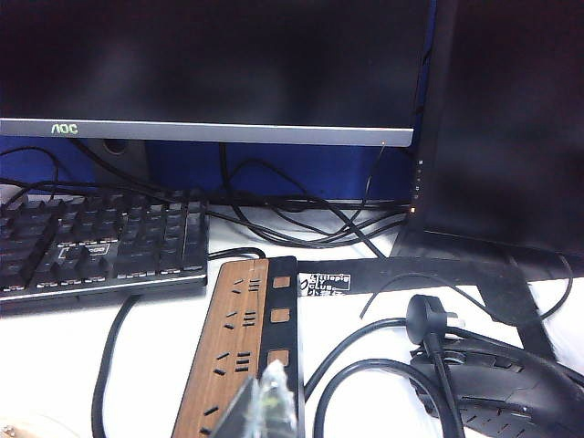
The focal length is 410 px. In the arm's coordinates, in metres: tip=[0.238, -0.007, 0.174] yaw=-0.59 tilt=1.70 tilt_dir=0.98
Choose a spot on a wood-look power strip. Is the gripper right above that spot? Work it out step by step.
Wood-look power strip: pixel (241, 348)
Going straight down, the gripper lands: below the picture
Offset right in the picture ≈ -0.031 m
Offset up in the picture ≈ 0.145 m
Picture right, in the arm's axes = (cos(yaw), sin(yaw)) = (cos(-0.59), sin(-0.59)) = (0.831, -0.556)
Picture up, in the arm's axes = (-sin(yaw), cos(yaw)) = (0.556, 0.831)
Move = offset right · picture right + offset up · picture up = -0.031 · (0.831, -0.556) + 0.145 · (0.556, 0.831) = (0.055, 0.138) m
New position = tip + move = (0.238, -0.007) + (0.055, 0.138) = (0.293, 0.131) m
Distance to move = √(0.055² + 0.138²) = 0.149 m
Lined up (within 0.02 m)? 0.149 ≥ 0.02, so no
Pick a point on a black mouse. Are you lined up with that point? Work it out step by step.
Black mouse: pixel (501, 388)
Going straight down, the gripper lands: below the picture
Offset right in the picture ≈ 0.134 m
Offset up in the picture ≈ 0.122 m
Picture right, in the arm's axes = (cos(yaw), sin(yaw)) = (cos(-0.59), sin(-0.59)) = (0.831, -0.556)
Picture up, in the arm's axes = (-sin(yaw), cos(yaw)) = (0.556, 0.831)
Move = offset right · picture right + offset up · picture up = 0.134 · (0.831, -0.556) + 0.122 · (0.556, 0.831) = (0.179, 0.027) m
New position = tip + move = (0.238, -0.007) + (0.179, 0.027) = (0.417, 0.020) m
Distance to move = √(0.179² + 0.027²) = 0.181 m
Lined up (within 0.02 m)? 0.181 ≥ 0.02, so no
